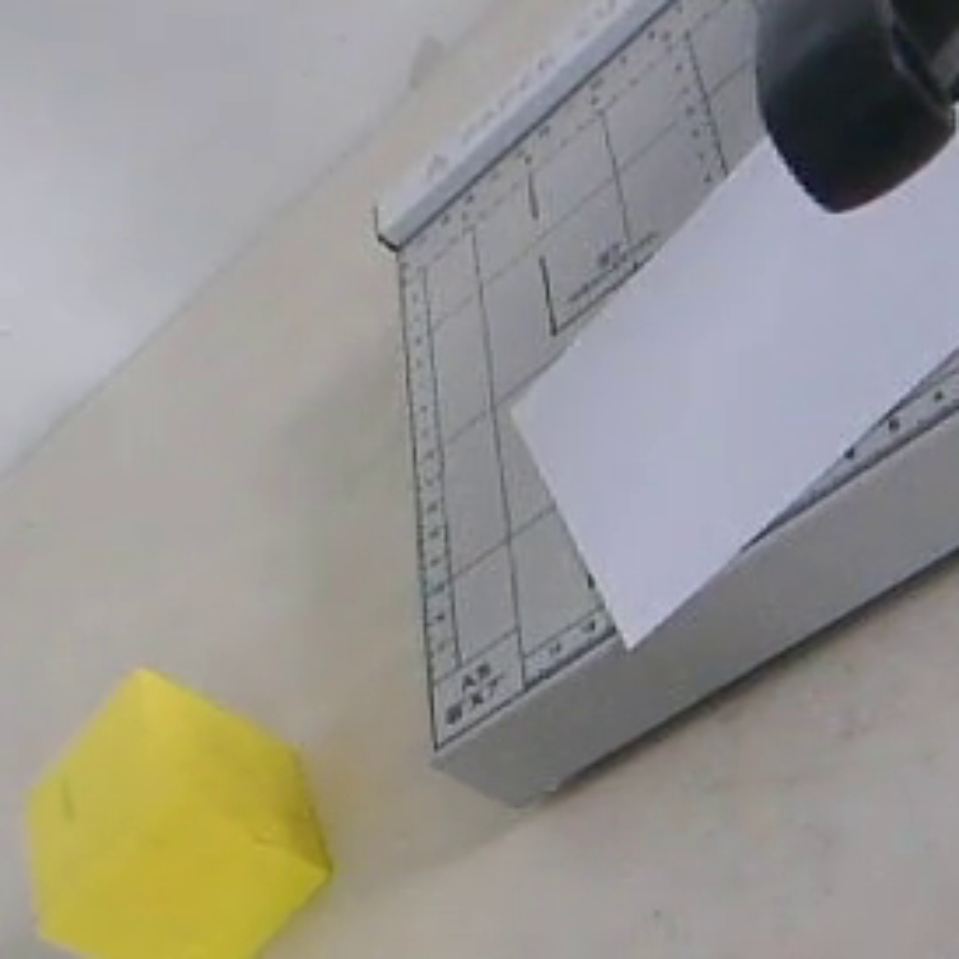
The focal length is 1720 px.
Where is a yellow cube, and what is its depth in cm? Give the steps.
Location: (173, 824)
Opposite edges: (79, 953), (265, 734)
Apparent size = √((265 − 79)² + (953 − 734)²) = 287 px
Actual size ≈ 8.4 cm
Distance = focal length × actual size ÷ apparent size = 1720 × 8.4 ÷ 287 = 50.3 cm
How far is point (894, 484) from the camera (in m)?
0.35
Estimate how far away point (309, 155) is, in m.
0.71
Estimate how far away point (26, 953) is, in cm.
61.4
